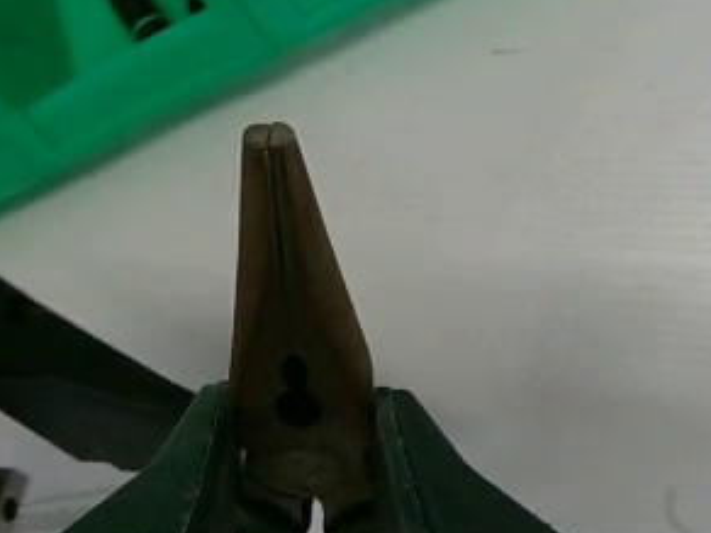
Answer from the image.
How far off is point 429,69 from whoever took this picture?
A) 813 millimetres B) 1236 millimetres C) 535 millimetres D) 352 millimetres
D
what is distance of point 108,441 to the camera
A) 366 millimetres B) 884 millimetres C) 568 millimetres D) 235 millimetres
D
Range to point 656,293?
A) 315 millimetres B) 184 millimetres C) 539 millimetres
A
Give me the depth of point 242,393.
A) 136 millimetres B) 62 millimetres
A
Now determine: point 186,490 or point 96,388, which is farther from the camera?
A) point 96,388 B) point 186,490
A
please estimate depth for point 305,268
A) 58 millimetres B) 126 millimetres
B
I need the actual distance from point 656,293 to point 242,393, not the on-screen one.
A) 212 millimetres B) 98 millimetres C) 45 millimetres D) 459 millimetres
A
